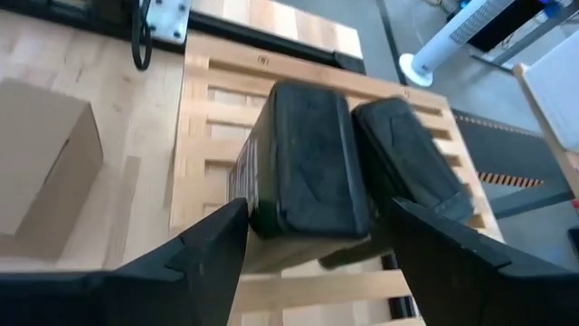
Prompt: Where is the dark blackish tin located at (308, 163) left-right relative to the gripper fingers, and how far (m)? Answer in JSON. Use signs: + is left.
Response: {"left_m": 0.004}

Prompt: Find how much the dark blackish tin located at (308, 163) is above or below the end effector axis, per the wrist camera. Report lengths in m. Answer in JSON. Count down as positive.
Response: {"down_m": -0.022}

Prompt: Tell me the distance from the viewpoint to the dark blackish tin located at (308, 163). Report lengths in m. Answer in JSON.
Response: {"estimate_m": 0.095}

